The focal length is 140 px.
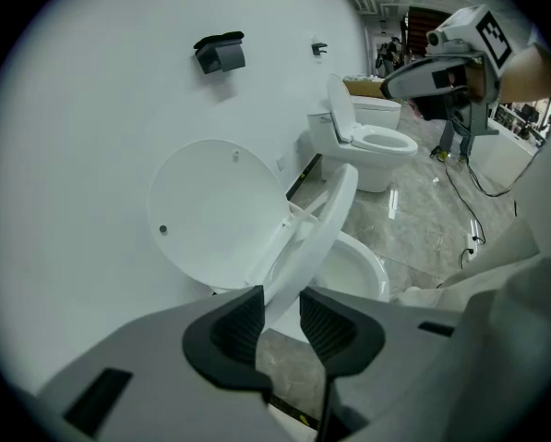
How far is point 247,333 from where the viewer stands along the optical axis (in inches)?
2.86

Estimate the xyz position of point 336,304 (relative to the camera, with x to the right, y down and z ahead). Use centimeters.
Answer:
(3.1, 4.4, 6.2)

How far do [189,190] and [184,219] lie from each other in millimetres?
66

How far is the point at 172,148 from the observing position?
0.431 m

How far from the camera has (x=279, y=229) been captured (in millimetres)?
503

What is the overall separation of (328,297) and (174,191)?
12.94 inches

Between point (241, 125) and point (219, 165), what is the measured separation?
0.466 m

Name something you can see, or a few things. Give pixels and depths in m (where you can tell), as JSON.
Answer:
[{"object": "bowl", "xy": [362, 263], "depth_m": 0.402}, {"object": "lid", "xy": [213, 213], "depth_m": 0.335}, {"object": "toilet seat", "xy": [319, 223]}]

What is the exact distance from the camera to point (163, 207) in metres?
0.251

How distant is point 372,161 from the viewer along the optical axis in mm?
753

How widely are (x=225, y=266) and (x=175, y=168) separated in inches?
11.14

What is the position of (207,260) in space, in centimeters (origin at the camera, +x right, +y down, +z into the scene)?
(-18.0, 10.3, 34.0)

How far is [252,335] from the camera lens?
3.01 inches

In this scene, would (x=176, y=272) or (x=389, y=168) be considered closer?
(x=176, y=272)

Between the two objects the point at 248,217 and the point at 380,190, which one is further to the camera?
the point at 380,190

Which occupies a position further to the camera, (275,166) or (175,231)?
(275,166)

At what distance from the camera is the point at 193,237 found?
1.009 ft

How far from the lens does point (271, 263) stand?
449 millimetres
